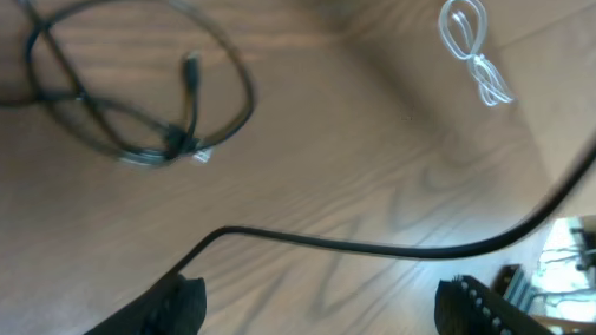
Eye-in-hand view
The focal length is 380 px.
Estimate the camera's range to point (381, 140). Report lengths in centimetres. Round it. 45
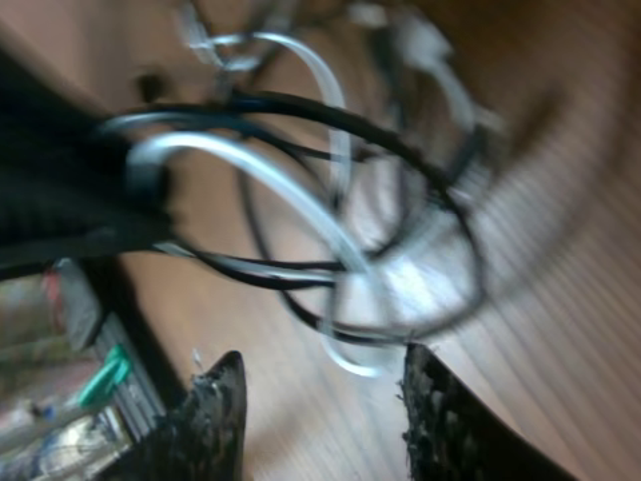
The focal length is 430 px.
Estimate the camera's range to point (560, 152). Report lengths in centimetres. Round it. 15
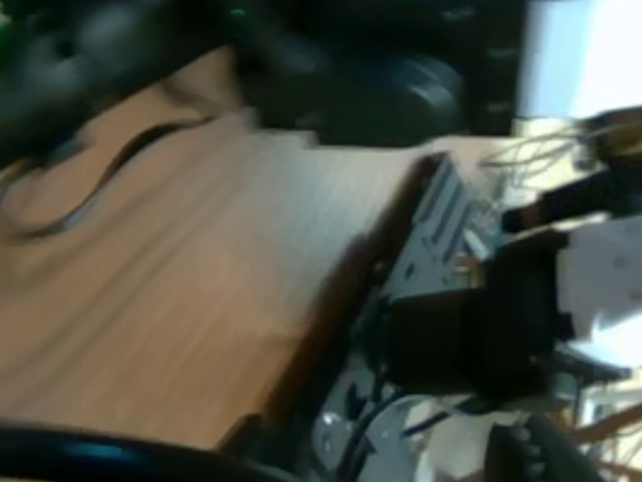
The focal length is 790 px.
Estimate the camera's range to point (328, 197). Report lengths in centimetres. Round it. 52
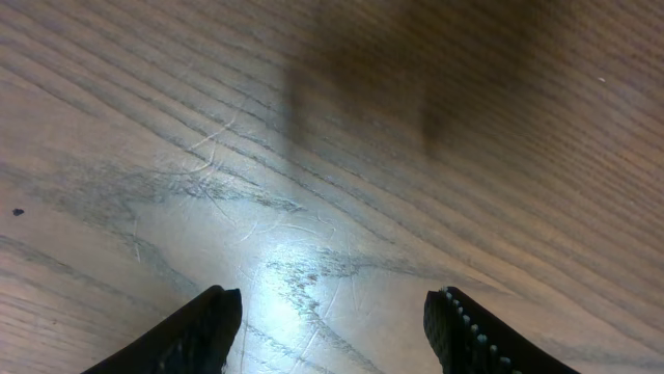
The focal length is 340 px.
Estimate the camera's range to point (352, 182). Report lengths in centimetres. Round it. 14
